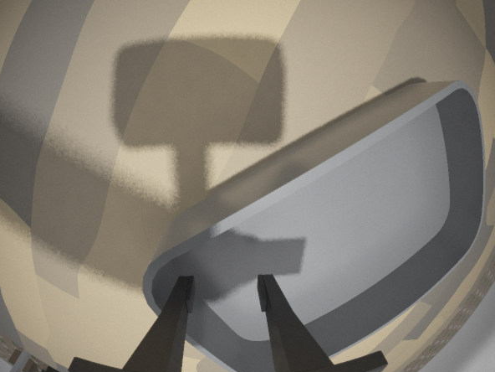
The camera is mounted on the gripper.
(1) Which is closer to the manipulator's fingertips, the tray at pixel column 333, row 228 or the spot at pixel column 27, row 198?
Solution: The hand is nearer to either the tray or the spot at pixel column 27, row 198, and that one is the tray.
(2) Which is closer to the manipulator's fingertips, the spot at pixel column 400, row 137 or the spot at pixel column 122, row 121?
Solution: The hand is nearer to either the spot at pixel column 400, row 137 or the spot at pixel column 122, row 121, and that one is the spot at pixel column 122, row 121.
